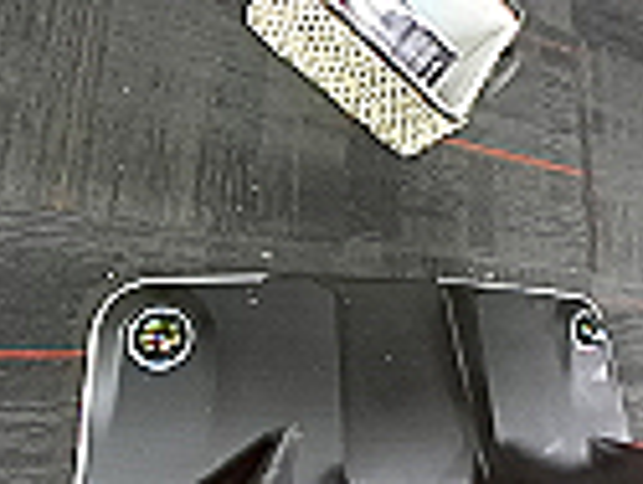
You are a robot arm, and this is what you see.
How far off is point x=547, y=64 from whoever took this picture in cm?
around 110.2 cm
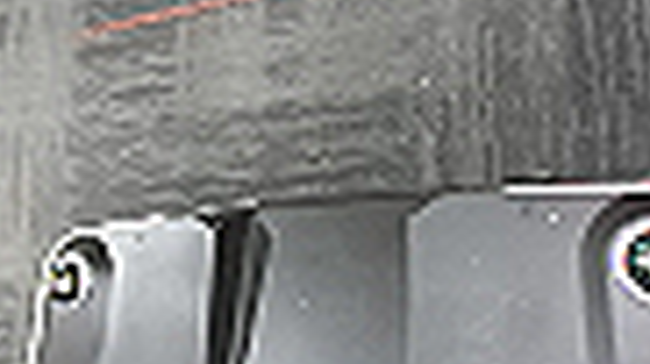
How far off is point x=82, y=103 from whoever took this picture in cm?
around 106.0 cm
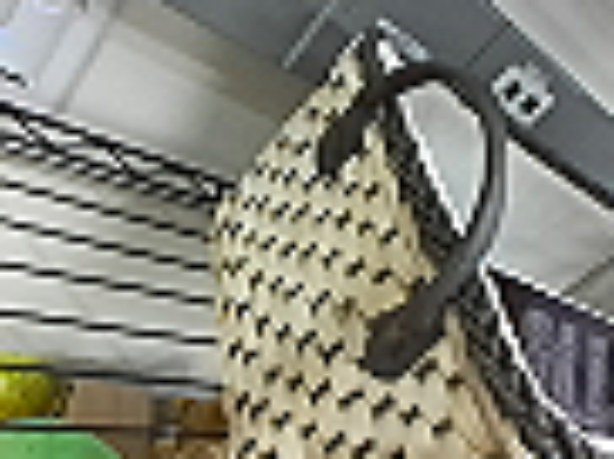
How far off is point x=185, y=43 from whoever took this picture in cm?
around 46.4 cm
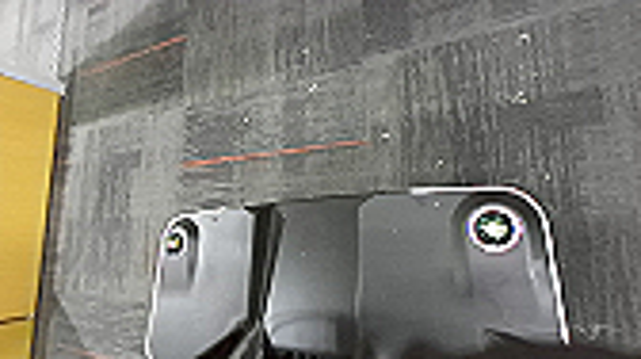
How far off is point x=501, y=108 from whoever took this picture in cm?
around 65.9 cm
